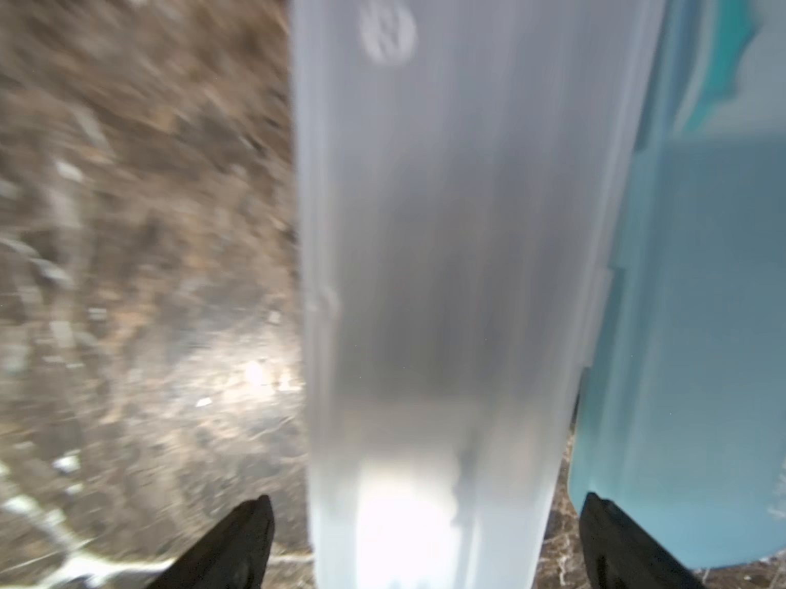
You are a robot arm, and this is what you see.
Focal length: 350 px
**Question:** Where along the depth axis is the light blue case at (734, 319), counting from the camera (millimeters)?
**Answer:** 95 mm

**Question:** What left-right shift would put the TCP in line with the light blue case at (734, 319) (millimeters)?
**Answer:** 85 mm right

